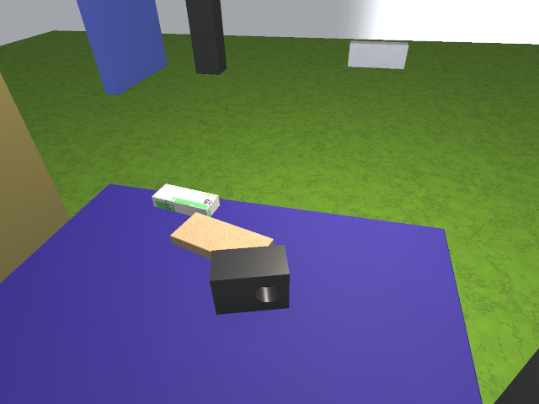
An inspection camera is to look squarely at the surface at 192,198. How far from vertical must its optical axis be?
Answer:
about 0°
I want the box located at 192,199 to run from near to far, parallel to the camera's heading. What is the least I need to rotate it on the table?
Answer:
about 67°
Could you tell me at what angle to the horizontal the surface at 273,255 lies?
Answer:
about 0°
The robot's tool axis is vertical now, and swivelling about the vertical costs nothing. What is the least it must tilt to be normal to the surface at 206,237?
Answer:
about 0°
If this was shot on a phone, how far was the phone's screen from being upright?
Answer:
about 37°
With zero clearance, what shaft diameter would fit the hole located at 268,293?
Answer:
about 1.3 inches
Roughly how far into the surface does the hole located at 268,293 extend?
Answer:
about 0.9 inches
